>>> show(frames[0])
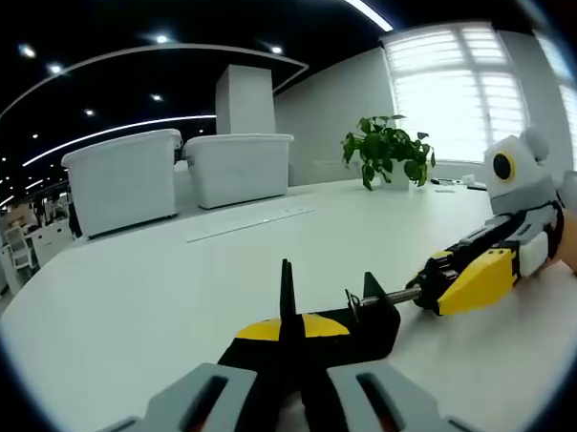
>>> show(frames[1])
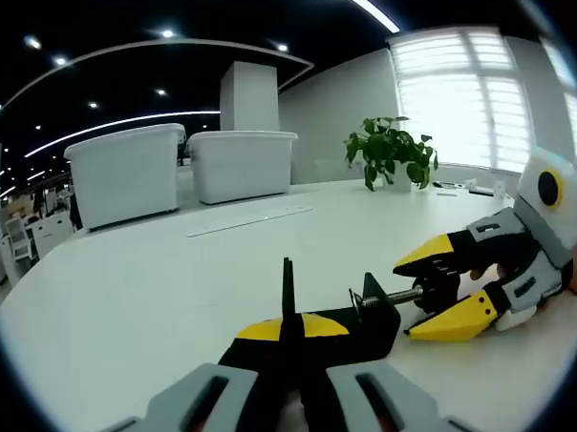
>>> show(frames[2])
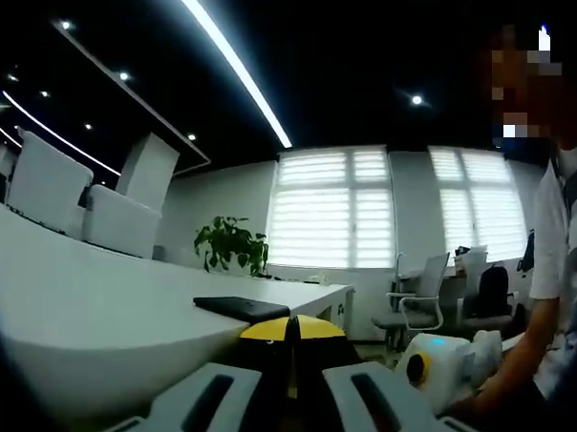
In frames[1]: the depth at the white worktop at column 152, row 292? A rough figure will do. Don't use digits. sixteen centimetres
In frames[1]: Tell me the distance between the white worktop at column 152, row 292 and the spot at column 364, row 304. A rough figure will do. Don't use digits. twenty centimetres
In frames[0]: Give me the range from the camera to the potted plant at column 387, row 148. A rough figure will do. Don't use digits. seventy-one centimetres
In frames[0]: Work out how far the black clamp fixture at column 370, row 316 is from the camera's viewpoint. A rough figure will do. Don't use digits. nine centimetres
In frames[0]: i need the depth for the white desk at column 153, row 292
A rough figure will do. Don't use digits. seventeen centimetres
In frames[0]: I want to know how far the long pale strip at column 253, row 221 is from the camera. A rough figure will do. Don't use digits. forty-five centimetres
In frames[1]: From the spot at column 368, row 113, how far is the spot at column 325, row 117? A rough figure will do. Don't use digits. eighty-seven centimetres
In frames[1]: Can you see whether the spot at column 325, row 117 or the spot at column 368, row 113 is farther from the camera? the spot at column 325, row 117
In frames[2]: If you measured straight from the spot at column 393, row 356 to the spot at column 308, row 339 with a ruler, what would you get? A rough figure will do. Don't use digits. one hundred eighty-three centimetres
